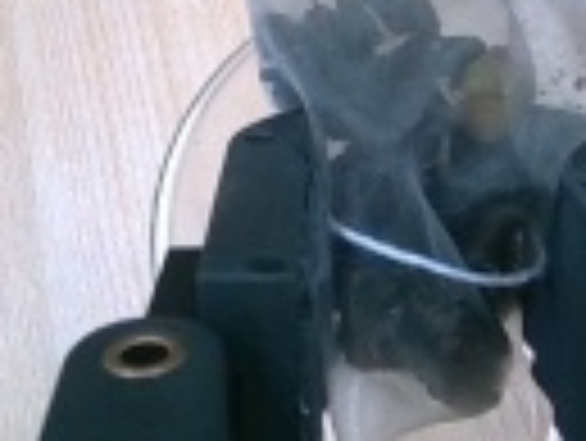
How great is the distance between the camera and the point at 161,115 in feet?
0.777

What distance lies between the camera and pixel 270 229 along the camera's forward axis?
0.261ft

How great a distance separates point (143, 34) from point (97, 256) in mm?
60

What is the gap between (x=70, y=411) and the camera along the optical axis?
2.59 inches

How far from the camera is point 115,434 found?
0.064 metres

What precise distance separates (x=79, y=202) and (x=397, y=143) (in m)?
0.149

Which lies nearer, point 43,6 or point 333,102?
point 333,102

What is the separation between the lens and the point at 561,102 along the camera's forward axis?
0.091m

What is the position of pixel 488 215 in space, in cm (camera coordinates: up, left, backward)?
(0.1, -1.8, -9.2)

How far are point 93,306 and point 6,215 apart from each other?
0.032 metres

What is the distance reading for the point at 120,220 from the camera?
8.92 inches

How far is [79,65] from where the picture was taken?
246 millimetres

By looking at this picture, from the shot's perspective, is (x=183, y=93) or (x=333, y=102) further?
(x=183, y=93)

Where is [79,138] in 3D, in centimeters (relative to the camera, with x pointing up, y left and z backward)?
(2.0, 5.0, -23.7)

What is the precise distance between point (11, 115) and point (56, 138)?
0.57 inches

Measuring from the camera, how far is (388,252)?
0.303ft

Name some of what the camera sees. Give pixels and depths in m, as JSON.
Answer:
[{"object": "tea bag", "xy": [411, 61], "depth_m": 0.093}]
